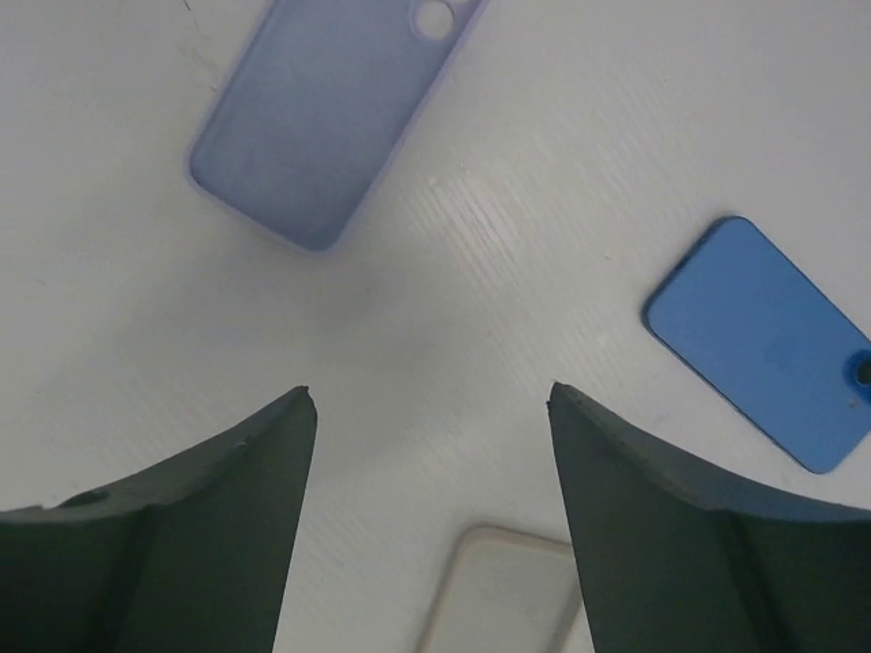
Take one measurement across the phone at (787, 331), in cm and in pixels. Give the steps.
Real size ≈ 7.0 cm
Endpoints: (727, 398), (821, 294)
Size in the image = √((821 - 727)² + (398 - 294)²) = 140 px
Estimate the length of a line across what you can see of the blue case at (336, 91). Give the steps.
Real size ≈ 7.3 cm
Endpoints: (252, 41), (403, 131)
Size in the image = √((403 - 252)² + (131 - 41)²) = 176 px
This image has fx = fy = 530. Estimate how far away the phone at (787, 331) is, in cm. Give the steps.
Distance = focal length · real size / size in the image = 530 · 7.0 / 140 = 26.5 cm
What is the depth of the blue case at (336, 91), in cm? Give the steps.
Distance = focal length · real size / size in the image = 530 · 7.3 / 176 = 22.0 cm
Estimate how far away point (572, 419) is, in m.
0.129
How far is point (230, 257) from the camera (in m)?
0.240
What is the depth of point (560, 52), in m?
0.236
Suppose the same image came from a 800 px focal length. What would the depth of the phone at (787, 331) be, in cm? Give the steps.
Distance = focal length · real size / size in the image = 800 · 7.0 / 140 = 40.0 cm
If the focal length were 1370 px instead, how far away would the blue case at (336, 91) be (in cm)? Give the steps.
Distance = focal length · real size / size in the image = 1370 · 7.3 / 176 = 56.8 cm
